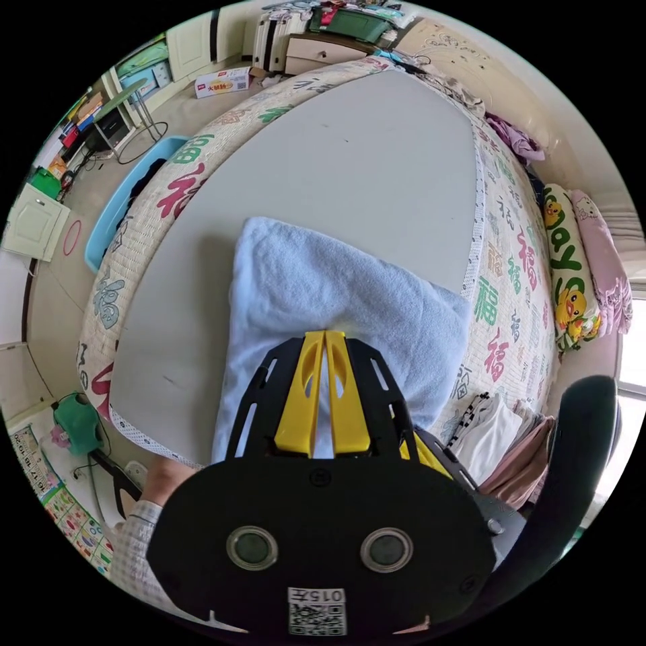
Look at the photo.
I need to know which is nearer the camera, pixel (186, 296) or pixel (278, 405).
The nearer one is pixel (278, 405).
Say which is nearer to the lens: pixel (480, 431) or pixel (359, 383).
Pixel (359, 383) is the nearer one.
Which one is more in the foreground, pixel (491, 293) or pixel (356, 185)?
Pixel (356, 185) is the nearer one.
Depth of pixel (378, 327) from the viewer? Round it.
Close to 6 inches.
